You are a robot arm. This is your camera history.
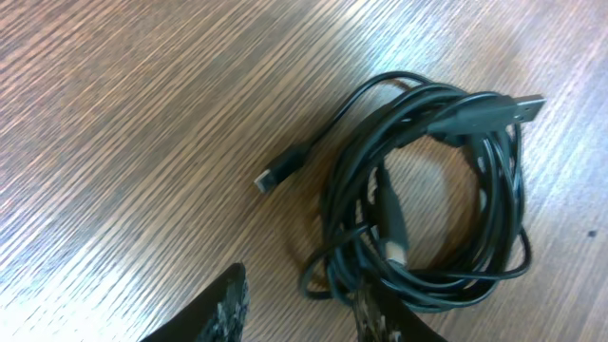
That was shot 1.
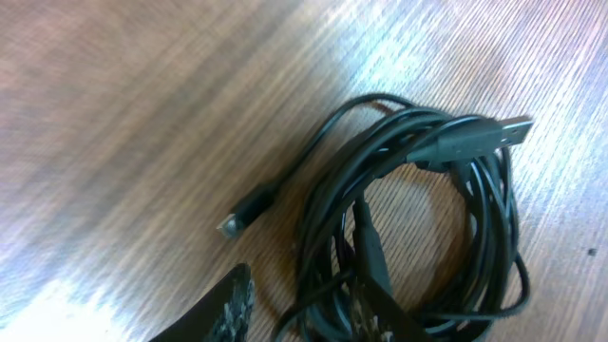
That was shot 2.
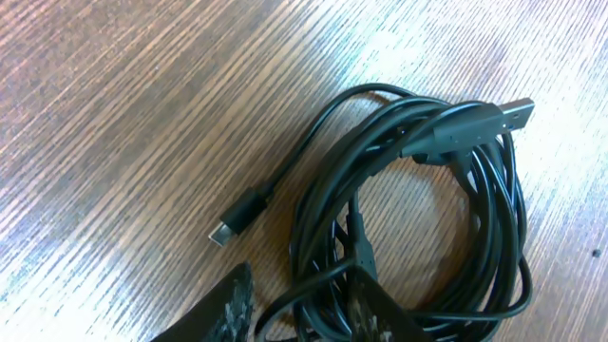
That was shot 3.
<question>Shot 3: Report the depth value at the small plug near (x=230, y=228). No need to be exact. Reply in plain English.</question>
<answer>That's 111 mm.</answer>
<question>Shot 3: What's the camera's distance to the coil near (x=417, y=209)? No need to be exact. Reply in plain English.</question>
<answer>It's about 139 mm away.</answer>
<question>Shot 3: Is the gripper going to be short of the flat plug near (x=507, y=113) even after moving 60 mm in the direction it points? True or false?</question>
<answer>False.</answer>
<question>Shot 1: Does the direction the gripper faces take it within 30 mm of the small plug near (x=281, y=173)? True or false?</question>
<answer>True.</answer>
